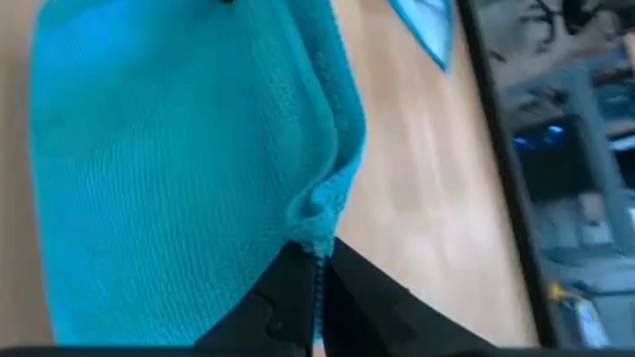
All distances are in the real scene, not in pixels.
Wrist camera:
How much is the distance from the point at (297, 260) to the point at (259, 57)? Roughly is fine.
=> 3 inches
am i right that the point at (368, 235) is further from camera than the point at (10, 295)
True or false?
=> true
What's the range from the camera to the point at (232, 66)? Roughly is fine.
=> 5 inches
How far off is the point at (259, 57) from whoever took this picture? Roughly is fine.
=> 5 inches
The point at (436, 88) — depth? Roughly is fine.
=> 19 inches
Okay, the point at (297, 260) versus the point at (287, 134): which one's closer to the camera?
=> the point at (297, 260)
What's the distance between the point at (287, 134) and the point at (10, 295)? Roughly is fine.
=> 5 inches
